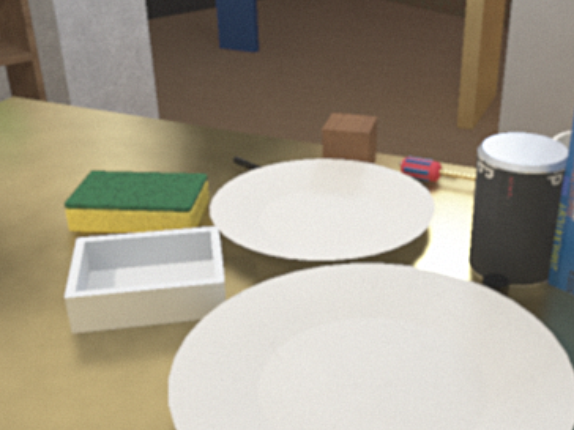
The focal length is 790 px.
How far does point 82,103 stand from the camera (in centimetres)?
214.9

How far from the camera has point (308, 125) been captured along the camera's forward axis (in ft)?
8.939

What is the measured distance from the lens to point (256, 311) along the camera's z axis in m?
0.587

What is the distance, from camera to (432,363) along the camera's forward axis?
1.764ft

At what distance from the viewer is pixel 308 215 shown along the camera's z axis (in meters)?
0.745

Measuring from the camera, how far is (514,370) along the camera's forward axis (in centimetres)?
51.6

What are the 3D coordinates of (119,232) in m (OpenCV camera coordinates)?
(-0.151, 0.016, 0.730)

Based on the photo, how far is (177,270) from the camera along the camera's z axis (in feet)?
2.181

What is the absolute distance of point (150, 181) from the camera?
0.759 m

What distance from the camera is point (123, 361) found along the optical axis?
562mm

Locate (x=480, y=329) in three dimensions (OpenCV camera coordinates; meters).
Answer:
(0.141, 0.084, 0.560)

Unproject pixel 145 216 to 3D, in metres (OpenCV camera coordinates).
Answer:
(-0.125, 0.002, 0.719)
